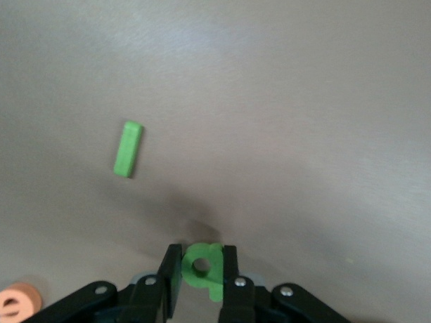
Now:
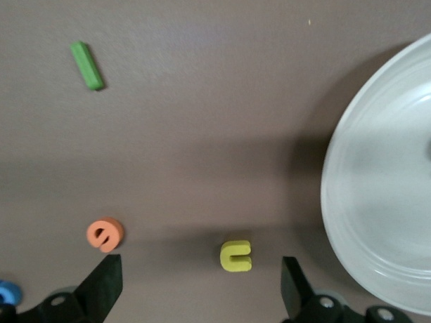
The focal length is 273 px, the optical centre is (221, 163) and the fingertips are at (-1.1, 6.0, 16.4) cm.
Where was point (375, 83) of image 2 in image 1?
out of view
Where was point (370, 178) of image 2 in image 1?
out of view
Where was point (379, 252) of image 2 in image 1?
out of view
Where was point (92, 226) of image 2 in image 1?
[0, 294]
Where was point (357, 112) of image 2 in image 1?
out of view
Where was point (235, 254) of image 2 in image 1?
out of view
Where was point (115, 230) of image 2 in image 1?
[29, 301]
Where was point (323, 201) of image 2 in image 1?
out of view
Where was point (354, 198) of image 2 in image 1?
out of view
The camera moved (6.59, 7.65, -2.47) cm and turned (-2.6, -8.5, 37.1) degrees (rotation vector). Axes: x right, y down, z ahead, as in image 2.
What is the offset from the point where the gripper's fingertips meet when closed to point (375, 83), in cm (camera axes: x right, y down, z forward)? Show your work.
Match in image 1: out of view, so can't triangulate
Depth by eye: about 16.4 cm
Right of the camera: about 9.4 cm
Down from the camera: about -4.9 cm
From the fingertips = (right, down, depth) - fingertips = (9.4, -4.9, 16.4) - (-1.1, 6.0, 16.4) = (10.5, -10.9, 0.0) cm
Would closing now pinch that exact spot? no
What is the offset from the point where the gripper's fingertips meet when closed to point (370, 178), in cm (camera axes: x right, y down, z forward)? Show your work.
Match in image 1: out of view, so can't triangulate
Depth by eye: about 19.4 cm
Right of the camera = (x - centre x) * depth / focal length = (370 - 221) * 19.4 / 273 = 10.6 cm
Down from the camera = (y - centre y) * depth / focal length = (178 - 163) * 19.4 / 273 = 1.1 cm
From the fingertips = (right, down, depth) - fingertips = (10.6, 1.1, 19.4) - (-1.1, 6.0, 16.4) = (11.7, -4.9, 3.0) cm
Would closing now pinch that exact spot? no
